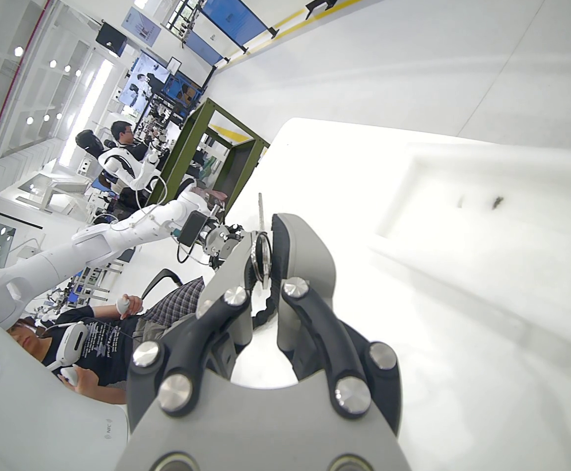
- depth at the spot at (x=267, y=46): 3.29 m.
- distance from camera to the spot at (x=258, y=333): 0.50 m.
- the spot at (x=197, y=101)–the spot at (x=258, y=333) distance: 5.38 m.
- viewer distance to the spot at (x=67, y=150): 4.54 m.
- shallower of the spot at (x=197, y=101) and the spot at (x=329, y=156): The spot at (x=329, y=156).
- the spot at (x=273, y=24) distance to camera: 3.06 m.
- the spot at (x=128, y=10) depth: 3.24 m.
